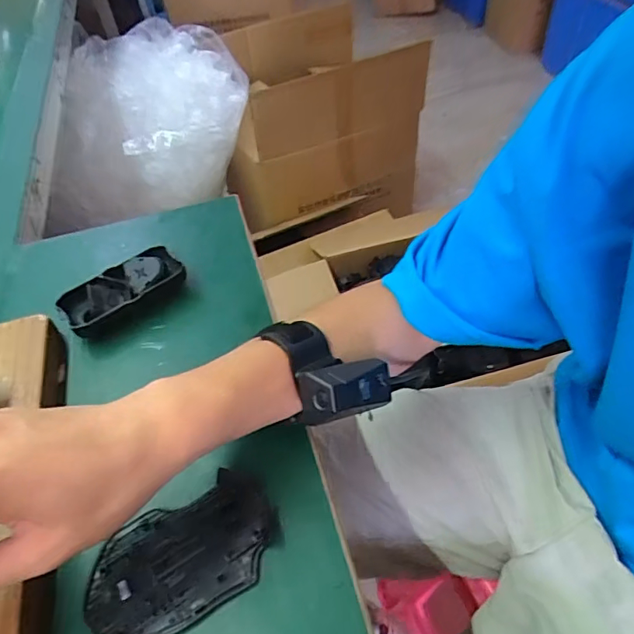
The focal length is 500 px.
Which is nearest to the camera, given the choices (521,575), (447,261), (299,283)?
(447,261)

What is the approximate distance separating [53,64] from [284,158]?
563 mm

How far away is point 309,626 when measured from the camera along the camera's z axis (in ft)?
0.93

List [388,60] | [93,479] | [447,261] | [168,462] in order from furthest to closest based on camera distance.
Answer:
[388,60], [447,261], [168,462], [93,479]

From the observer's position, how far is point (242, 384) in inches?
11.64

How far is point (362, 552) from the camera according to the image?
0.52 meters

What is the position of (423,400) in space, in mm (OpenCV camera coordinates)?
(110, 86, 515)

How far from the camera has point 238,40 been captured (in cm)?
149.5

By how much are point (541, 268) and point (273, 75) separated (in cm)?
166.1

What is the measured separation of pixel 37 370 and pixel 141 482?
195 mm

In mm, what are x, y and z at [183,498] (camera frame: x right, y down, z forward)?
(-88, 120, 326)

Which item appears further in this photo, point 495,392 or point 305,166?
point 305,166

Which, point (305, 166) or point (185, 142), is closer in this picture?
point (185, 142)

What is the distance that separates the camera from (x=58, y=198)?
112.6 cm

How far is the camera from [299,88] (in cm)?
123.0

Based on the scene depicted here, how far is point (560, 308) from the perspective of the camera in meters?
0.35

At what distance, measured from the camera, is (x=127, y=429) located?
0.25 m

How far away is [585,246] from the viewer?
1.060ft

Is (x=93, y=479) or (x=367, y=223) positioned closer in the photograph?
(x=93, y=479)

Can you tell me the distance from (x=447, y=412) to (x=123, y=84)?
1.08 meters

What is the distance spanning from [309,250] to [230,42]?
2.561ft

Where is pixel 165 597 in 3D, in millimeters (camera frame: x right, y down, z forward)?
(-89, 166, 290)

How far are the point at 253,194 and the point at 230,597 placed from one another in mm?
1241
